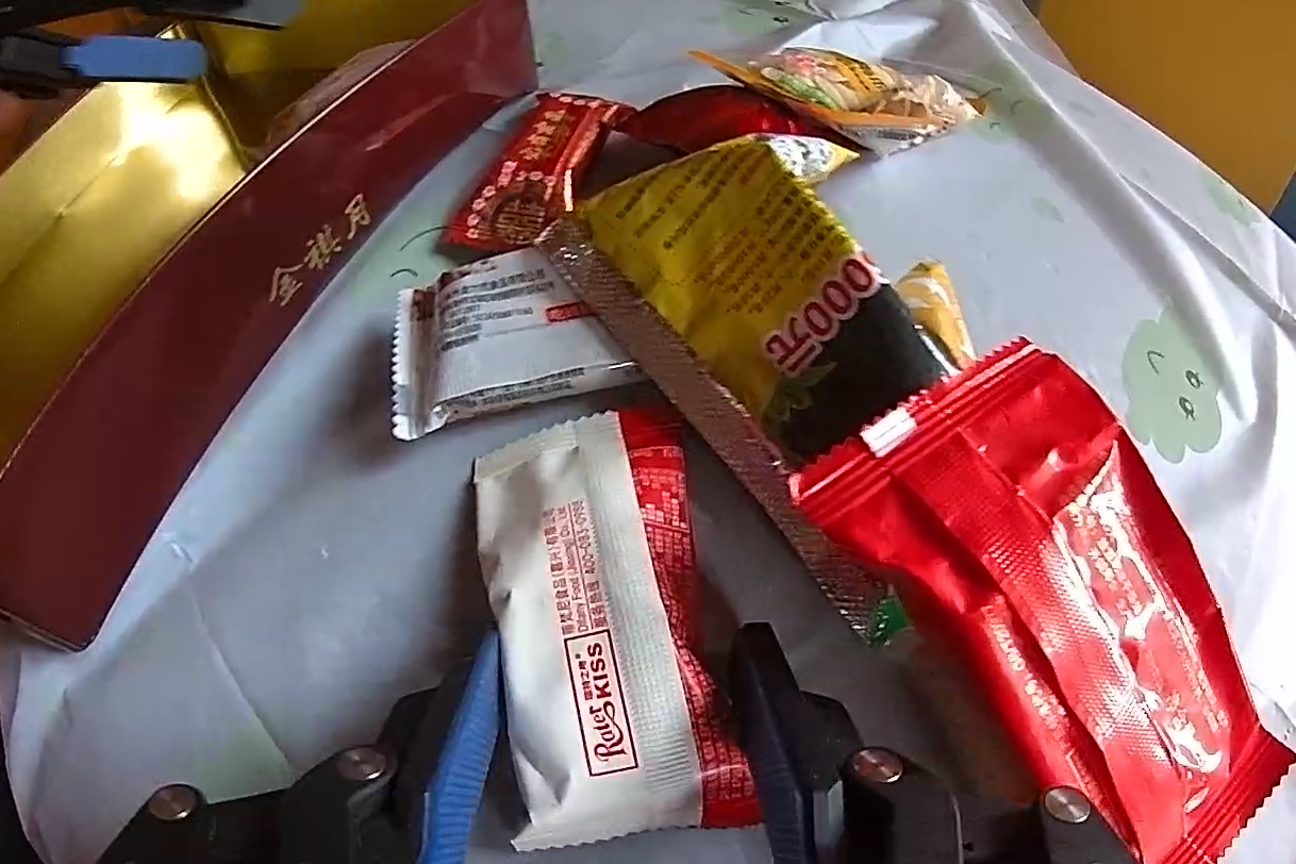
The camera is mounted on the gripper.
Input: Suppose a depth-based mist overlay is applied to the picture. Which of the white packet at (499,336) or the red packet at (1025,533) would be hidden more by the mist?
Output: the white packet
Input: Looking at this photo directly, which side of the picture is the red packet at (1025,533) on, left or right?
Output: right
Input: Sweeping sideways from the photo's centre, which direction gets you to the red packet at (1025,533) before you hit the edge, left or right?
Output: right
